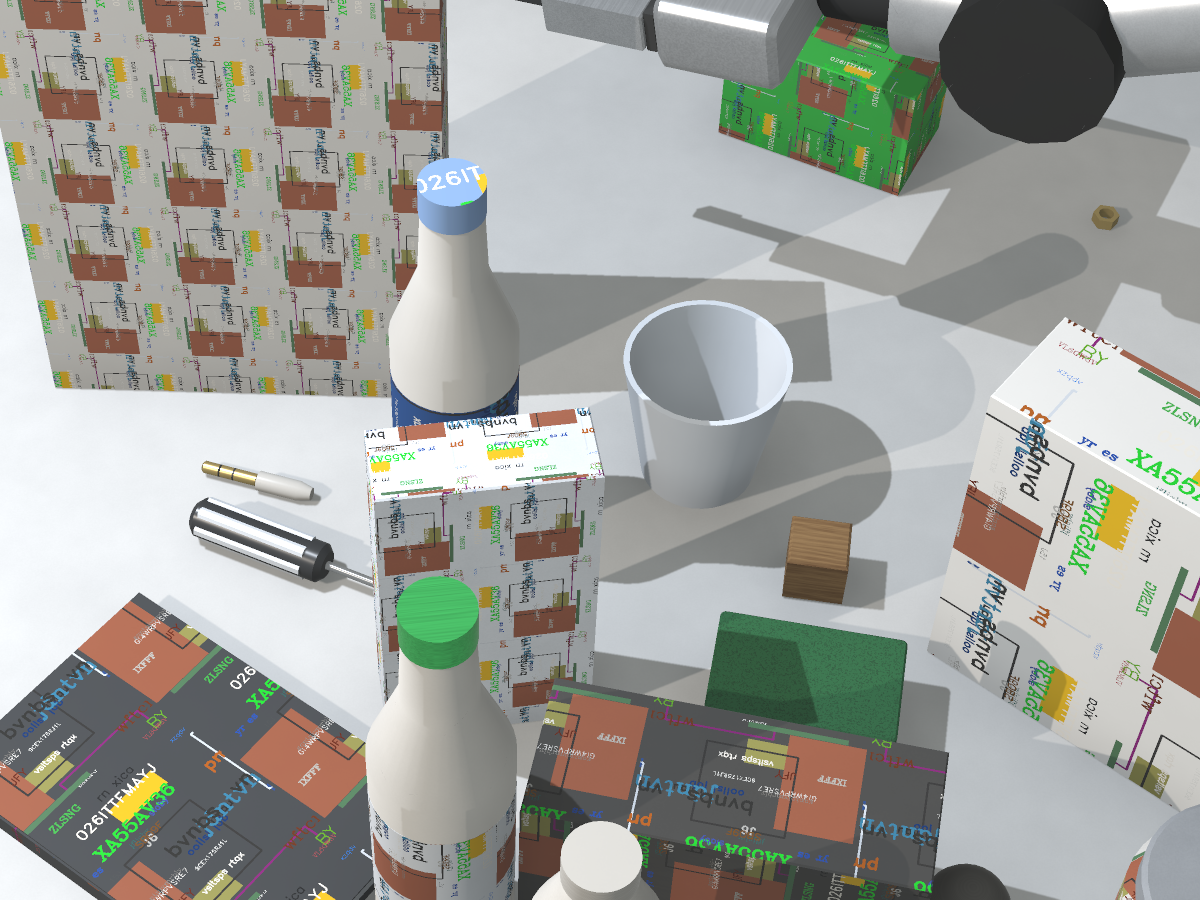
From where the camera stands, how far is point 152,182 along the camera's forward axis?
43.54 inches

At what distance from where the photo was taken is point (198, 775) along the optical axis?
41.59 inches

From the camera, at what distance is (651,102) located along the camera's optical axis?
1381 millimetres

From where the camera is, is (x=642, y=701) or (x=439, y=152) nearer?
(x=642, y=701)

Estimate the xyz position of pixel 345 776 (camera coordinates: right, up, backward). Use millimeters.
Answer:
(-116, -148, -1059)

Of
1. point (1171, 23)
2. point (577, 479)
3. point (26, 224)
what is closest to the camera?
point (577, 479)

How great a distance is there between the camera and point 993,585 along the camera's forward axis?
41.93 inches

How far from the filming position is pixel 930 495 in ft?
3.918

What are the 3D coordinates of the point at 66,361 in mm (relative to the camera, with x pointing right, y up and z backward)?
(-275, 46, -1202)

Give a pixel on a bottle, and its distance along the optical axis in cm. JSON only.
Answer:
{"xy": [441, 760], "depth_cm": 88.9}

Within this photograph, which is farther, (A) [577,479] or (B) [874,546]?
(B) [874,546]

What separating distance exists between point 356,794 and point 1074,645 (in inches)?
13.04

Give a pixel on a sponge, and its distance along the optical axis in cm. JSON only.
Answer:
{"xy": [808, 675], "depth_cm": 107.8}

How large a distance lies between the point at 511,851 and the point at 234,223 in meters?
0.349

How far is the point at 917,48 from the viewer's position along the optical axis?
1098 mm

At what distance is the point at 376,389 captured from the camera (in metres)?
1.218

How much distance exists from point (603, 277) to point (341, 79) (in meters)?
0.268

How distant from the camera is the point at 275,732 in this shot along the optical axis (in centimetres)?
107.3

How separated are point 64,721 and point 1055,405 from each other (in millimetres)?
470
